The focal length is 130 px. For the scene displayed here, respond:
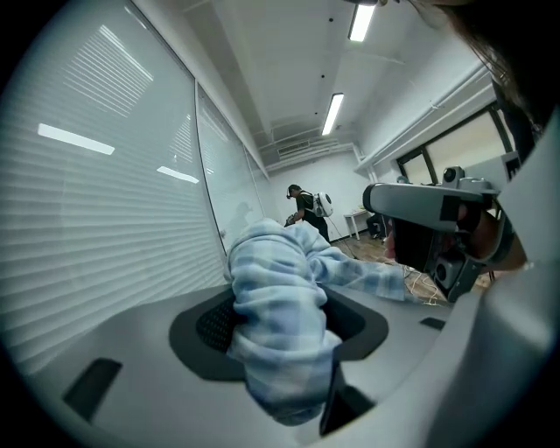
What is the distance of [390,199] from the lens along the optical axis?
0.090 meters

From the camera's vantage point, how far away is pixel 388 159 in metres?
3.067

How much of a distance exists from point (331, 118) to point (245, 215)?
2959 mm

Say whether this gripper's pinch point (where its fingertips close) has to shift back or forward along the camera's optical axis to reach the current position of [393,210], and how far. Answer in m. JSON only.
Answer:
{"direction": "back", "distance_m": 0.020}

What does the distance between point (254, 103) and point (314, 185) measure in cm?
310.5

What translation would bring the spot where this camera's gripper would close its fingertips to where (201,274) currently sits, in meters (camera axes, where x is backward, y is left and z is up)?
(-0.301, 0.289, -0.132)

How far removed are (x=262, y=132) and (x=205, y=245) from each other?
143.11 inches

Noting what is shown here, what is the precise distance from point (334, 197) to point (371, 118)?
280.7 centimetres

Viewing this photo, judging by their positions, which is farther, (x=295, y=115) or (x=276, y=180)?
(x=276, y=180)

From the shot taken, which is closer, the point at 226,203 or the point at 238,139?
the point at 226,203

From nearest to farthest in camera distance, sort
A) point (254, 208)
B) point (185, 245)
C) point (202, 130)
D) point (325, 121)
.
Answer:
point (185, 245) → point (202, 130) → point (254, 208) → point (325, 121)

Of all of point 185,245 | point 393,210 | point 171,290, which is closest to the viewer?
point 393,210

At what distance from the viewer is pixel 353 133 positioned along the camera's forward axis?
12.481ft

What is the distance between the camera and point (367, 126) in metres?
3.179

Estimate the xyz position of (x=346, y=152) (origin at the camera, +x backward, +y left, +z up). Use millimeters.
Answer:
(-4386, -2513, 2658)

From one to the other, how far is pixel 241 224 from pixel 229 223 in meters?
0.180

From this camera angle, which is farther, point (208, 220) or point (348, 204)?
point (348, 204)

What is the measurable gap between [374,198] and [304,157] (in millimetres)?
4705

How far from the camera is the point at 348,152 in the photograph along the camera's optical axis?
4380mm

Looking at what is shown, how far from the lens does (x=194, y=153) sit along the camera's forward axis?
0.550m

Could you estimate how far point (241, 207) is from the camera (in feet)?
3.353

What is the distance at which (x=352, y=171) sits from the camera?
14.331 ft

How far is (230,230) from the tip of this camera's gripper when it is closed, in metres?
0.686

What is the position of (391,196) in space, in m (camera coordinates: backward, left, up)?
(-0.089, -0.091, 0.021)

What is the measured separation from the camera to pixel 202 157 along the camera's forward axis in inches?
24.00

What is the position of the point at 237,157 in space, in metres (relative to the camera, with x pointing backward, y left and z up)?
(-1.349, 0.484, 0.731)

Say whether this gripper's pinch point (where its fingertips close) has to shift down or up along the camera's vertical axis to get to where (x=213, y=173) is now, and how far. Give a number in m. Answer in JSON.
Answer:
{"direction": "up", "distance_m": 0.346}
